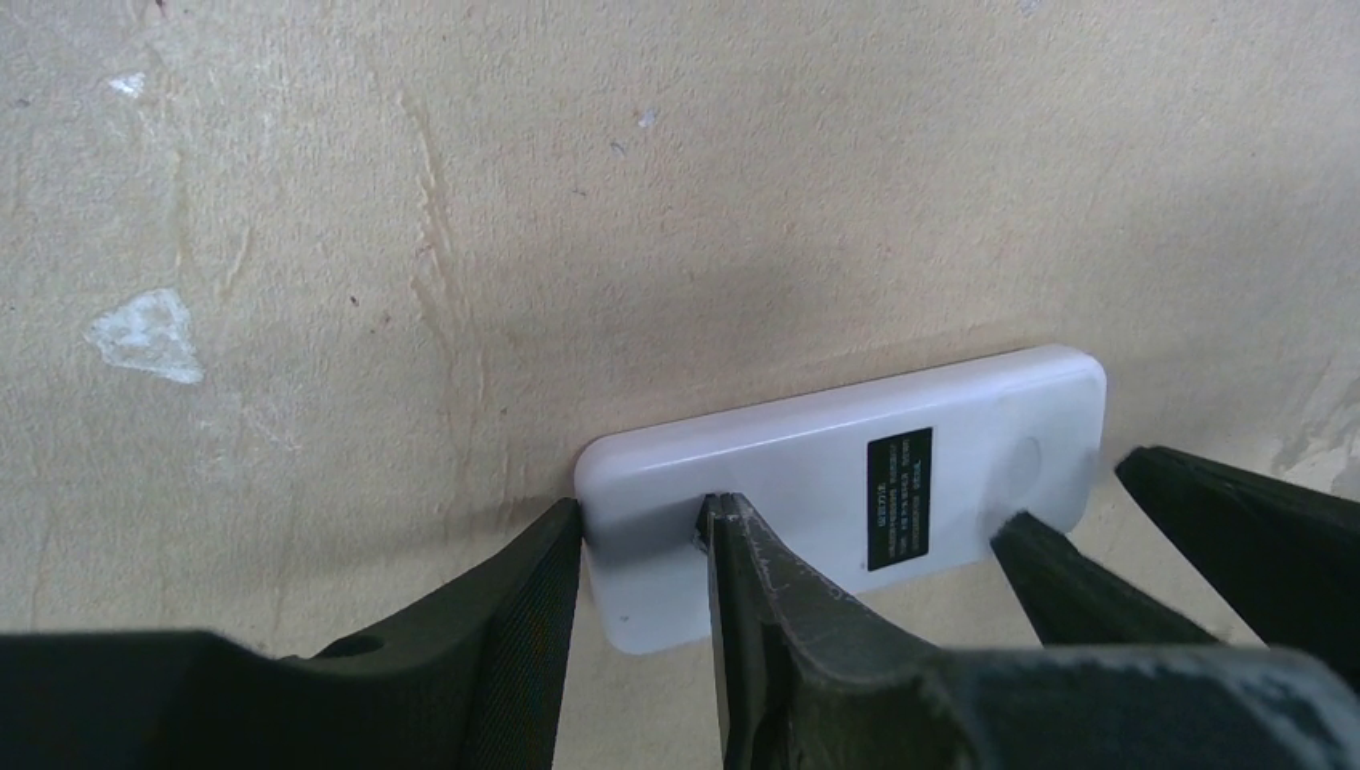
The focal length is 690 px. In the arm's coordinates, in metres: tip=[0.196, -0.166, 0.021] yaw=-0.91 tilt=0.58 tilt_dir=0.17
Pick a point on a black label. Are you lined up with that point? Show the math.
Black label: pixel (898, 453)
Going straight down, the gripper lands at: (653, 504)
Gap right in the image: about 0.057 m
Gap up in the image: about 0.006 m
Image right, in the arm's axes = (cos(yaw), sin(yaw)) = (cos(-0.91), sin(-0.91)) = (0.614, -0.790)
Image up, in the arm's axes = (-sin(yaw), cos(yaw)) = (0.790, 0.614)
Move = gap right * image right + gap up * image up = 0.057 * (0.614, -0.790) + 0.006 * (0.790, 0.614) = (0.040, -0.041) m
Target = tip + move = (0.196, -0.166) + (0.040, -0.041) = (0.236, -0.207) m
Distance to move = sqrt(0.040^2 + (-0.041)^2) = 0.057 m
Lined up (within 0.02 m)? 0.057 >= 0.02, so no
